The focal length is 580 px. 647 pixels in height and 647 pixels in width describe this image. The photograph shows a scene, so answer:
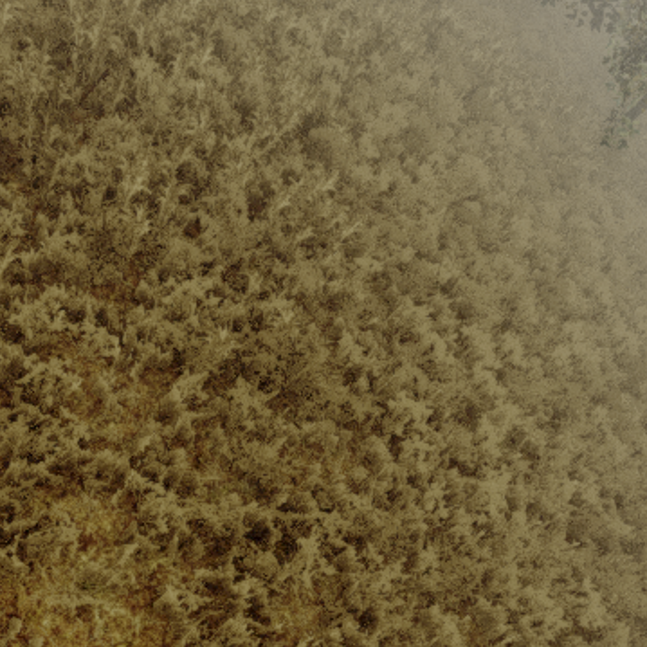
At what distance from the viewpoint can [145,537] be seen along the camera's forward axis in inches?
182

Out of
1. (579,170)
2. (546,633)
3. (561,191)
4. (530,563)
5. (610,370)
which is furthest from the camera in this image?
(579,170)

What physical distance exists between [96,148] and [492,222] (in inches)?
259

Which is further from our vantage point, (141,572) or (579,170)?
(579,170)

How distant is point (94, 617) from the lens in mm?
4397

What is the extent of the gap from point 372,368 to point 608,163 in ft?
39.9

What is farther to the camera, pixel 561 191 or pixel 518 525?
pixel 561 191

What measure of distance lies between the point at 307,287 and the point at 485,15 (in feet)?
41.3

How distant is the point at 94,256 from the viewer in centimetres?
575

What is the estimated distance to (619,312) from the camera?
11323mm

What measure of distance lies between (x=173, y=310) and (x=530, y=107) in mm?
11238

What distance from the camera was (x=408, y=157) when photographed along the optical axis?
10561 mm

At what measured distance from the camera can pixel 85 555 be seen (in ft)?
15.2

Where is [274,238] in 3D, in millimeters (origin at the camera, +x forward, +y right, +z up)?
(6898, -547, 929)

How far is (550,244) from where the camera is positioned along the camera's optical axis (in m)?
11.1

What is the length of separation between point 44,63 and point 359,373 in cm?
469

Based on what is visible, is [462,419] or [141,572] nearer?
[141,572]

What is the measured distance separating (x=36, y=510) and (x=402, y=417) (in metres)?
3.96

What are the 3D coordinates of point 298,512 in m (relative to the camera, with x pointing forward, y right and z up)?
(5.50, -0.24, -1.89)

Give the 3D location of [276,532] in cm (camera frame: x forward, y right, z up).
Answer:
(516, -43, -196)

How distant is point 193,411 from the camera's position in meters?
5.86

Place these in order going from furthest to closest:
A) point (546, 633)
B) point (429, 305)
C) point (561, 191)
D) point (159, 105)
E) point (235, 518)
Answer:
1. point (561, 191)
2. point (429, 305)
3. point (159, 105)
4. point (546, 633)
5. point (235, 518)

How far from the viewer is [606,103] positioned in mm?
18460
